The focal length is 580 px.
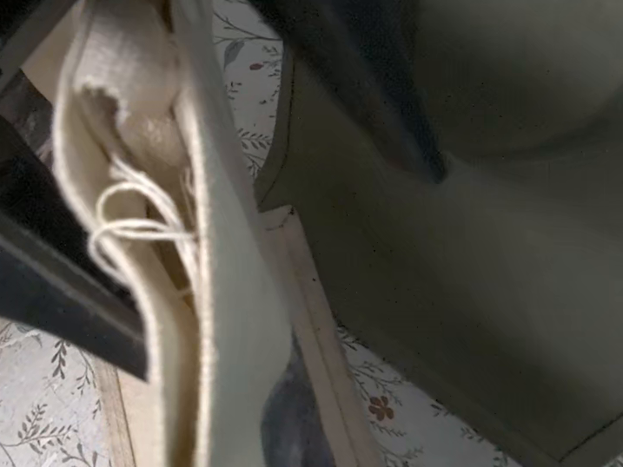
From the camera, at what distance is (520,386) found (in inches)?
13.47

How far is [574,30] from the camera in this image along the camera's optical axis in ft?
0.729

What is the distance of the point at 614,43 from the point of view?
21.8cm

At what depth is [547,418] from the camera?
34.3 cm

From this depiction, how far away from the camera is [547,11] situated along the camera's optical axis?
0.223m

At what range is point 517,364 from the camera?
334 mm

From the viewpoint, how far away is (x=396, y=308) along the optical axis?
36.8 cm

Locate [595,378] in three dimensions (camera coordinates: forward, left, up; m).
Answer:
(0.313, -0.132, -0.066)

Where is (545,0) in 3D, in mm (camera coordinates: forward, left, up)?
(221, -75, 73)

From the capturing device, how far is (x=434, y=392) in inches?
14.64

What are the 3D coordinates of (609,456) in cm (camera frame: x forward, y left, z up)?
(33.8, -15.1, -11.0)

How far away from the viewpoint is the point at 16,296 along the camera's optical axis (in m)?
0.090
